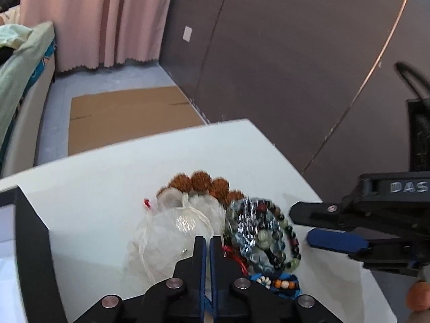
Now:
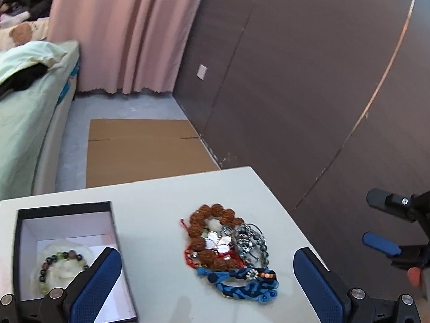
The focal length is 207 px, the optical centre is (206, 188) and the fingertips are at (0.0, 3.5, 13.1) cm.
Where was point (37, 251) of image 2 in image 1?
out of view
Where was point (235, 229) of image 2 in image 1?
[231, 208]
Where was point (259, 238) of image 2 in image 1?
[271, 220]
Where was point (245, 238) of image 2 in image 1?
[247, 222]
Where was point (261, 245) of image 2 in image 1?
[273, 231]
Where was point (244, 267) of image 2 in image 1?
[248, 271]
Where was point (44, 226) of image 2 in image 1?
out of view
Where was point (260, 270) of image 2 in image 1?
[273, 277]
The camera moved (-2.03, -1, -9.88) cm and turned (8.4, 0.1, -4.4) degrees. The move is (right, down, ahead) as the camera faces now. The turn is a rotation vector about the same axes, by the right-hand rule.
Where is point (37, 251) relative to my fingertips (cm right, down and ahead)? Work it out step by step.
In image 1: out of view, so can't triangulate
Depth by eye ≈ 16.3 cm
Right of the camera ≈ -18.5 cm
Down from the camera ≈ 6.9 cm
Offset = (right, down, depth) - fingertips = (-18.5, 6.9, 16.3) - (0.0, 3.5, 13.1) = (-18.5, 3.4, 3.2) cm
Is that point where the fingertips would close? no
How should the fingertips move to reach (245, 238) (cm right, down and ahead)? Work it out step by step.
In image 1: (247, 222)
Lens distortion: small
Without the rotation = (247, 222) rotated by (-8.4, -0.1, 4.4) degrees = (244, 257)
Disparity in y = 257 - 238 = 19 px
Pixels from centre = 257 - 188 = 69 px
Depth = (focal length * move down - pixels from centre * move ahead) / disparity = (207 * (-1) - 69 * (-9.88)) / 19 = (-207 - (-681.72)) / 19 = 474.72 / 19 = 25.0 cm
Right of the camera ≈ 4.9 cm
Down from the camera ≈ 6.2 cm
Offset = (right, down, depth) - fingertips = (4.9, 6.2, 25.0) - (0.0, 3.5, 13.1) = (4.9, 2.7, 11.9) cm
Is that point where the fingertips would close? no
